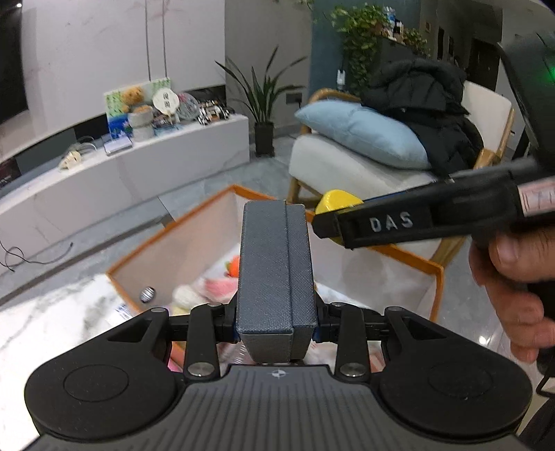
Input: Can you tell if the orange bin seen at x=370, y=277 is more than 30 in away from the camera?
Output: no
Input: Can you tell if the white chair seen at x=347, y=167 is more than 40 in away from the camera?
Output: no
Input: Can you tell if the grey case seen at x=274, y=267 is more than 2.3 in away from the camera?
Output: yes
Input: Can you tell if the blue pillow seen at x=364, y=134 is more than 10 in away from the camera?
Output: yes
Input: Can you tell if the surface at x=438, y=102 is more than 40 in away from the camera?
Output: no
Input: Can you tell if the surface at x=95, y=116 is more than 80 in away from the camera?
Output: no
